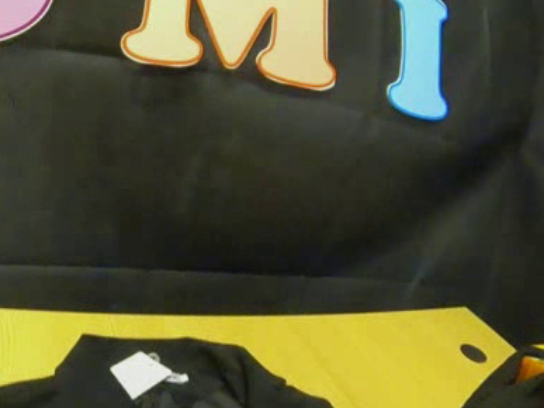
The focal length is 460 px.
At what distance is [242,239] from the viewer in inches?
27.48

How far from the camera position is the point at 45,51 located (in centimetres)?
47.3

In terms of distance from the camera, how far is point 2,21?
43.5cm

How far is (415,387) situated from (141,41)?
23.51 inches

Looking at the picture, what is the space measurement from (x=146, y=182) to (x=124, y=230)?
0.084 meters

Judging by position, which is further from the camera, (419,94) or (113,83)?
(419,94)

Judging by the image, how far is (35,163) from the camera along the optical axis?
1.671ft

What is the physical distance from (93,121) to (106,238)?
18.7 centimetres

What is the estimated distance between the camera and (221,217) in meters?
0.665

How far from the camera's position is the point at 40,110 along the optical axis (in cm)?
49.1

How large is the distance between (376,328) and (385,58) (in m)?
0.480

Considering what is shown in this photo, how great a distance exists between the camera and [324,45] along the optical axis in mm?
658

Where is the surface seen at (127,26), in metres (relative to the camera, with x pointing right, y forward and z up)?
(-0.162, 0.514, 0.264)

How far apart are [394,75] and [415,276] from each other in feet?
1.538

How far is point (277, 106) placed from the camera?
64.5cm

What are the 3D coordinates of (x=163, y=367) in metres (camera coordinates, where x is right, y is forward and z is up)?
(-0.095, 0.394, -0.179)

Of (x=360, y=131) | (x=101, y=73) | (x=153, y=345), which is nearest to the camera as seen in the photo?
(x=153, y=345)

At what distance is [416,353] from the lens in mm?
592

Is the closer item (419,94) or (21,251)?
(21,251)

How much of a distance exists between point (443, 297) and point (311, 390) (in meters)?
0.713

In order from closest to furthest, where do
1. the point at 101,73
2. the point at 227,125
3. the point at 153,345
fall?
the point at 153,345, the point at 101,73, the point at 227,125

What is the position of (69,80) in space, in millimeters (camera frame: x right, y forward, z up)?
(-239, 499, 182)

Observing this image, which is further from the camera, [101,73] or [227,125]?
[227,125]
